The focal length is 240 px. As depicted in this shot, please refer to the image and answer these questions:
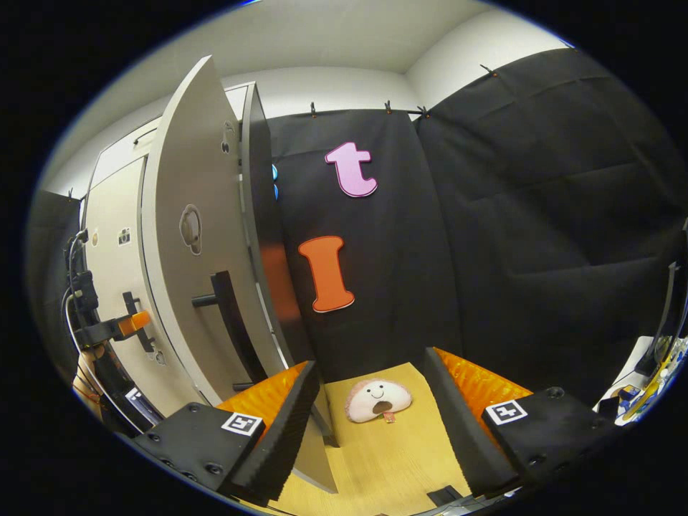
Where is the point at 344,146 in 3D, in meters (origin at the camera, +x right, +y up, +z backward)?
(-0.008, 0.536, -0.869)

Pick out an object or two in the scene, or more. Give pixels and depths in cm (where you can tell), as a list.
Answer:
- wooden floor [399,459]
- plush toy [378,400]: 50.2 cm

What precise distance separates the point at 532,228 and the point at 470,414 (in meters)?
0.821

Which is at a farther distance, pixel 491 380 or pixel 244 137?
pixel 244 137

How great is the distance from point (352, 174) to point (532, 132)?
2.460ft

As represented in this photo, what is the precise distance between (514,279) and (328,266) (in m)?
0.696

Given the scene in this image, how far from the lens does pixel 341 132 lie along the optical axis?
88.5cm

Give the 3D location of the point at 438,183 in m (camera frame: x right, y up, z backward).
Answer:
(0.434, 0.399, -0.957)

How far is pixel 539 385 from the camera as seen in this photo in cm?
50.8

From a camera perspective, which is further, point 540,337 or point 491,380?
point 540,337

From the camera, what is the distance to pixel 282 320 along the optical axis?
0.380 meters

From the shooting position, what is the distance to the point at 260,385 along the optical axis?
0.105m

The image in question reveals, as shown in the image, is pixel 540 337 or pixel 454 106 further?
pixel 454 106

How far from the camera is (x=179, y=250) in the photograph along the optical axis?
147mm

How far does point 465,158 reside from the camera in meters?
0.821

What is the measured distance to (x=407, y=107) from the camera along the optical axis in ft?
3.456

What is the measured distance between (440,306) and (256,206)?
32.84 inches

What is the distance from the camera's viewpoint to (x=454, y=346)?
899 millimetres
